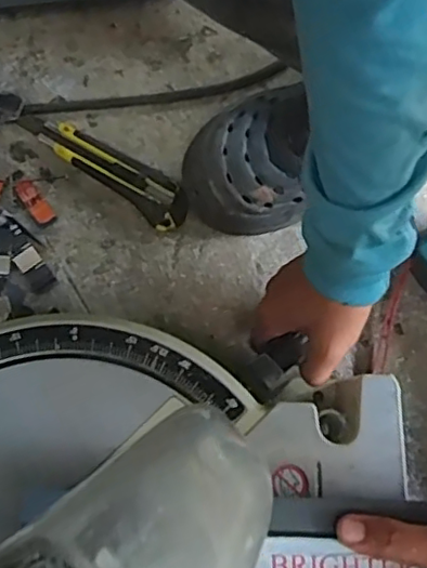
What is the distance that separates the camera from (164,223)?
1.832 feet

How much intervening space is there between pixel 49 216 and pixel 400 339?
32.0 cm

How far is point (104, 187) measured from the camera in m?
0.576

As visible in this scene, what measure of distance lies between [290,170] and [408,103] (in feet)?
0.661

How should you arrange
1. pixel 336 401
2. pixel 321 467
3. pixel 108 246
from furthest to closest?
1. pixel 108 246
2. pixel 336 401
3. pixel 321 467

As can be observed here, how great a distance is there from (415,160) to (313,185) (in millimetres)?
66

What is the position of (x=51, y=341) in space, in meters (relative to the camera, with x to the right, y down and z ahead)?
(-0.116, 0.040, 0.465)

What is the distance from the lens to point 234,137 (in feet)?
1.780

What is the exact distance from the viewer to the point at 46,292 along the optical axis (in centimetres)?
55.0

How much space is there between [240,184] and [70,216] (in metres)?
0.153

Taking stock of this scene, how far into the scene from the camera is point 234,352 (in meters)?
0.556

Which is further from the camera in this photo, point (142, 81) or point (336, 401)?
point (142, 81)

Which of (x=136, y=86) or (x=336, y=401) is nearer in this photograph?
(x=336, y=401)

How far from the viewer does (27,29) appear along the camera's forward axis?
2.031 ft

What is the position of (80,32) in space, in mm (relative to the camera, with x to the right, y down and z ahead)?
(-129, -245, 616)

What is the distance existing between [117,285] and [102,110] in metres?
0.168

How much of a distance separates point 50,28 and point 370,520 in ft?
1.683

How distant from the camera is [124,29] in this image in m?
0.621

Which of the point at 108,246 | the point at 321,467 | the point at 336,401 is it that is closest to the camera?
the point at 321,467

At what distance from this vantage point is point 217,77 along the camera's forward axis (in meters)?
0.617

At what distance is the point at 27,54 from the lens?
2.001 ft

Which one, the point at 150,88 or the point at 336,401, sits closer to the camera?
the point at 336,401

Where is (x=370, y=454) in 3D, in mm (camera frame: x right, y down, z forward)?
(106, 115, 461)
